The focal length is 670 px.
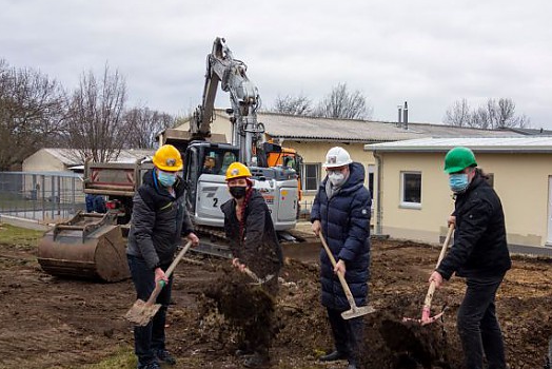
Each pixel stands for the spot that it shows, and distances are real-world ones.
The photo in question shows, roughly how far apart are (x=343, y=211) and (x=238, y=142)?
383 inches

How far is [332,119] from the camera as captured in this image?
36.2 metres

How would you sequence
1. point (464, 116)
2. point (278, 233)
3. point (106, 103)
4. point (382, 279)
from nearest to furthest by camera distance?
point (382, 279) → point (278, 233) → point (106, 103) → point (464, 116)

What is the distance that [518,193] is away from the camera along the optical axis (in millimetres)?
16864

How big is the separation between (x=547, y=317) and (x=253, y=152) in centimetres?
1011

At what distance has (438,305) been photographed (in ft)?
28.4

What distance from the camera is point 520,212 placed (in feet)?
55.3

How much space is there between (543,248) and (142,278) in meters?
12.9

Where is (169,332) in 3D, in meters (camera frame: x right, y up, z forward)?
(-1.24, -1.72, 7.76)

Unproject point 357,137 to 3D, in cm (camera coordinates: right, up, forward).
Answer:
(373, 213, 3029)

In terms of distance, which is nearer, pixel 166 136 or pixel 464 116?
pixel 166 136

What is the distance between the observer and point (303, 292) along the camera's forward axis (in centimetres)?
916

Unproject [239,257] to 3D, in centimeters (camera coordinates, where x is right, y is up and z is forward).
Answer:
(-37, -75, 684)

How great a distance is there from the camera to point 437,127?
44.3 metres

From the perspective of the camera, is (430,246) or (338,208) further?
(430,246)

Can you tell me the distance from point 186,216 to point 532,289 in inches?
300

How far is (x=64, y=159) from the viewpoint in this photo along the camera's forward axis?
41403 millimetres

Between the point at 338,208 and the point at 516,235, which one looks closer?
the point at 338,208

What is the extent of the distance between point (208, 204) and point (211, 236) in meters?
0.70

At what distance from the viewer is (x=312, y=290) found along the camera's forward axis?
930 cm

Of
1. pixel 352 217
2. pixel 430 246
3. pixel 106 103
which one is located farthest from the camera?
pixel 106 103

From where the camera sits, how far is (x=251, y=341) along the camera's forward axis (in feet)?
22.5

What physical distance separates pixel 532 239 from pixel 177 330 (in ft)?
38.1
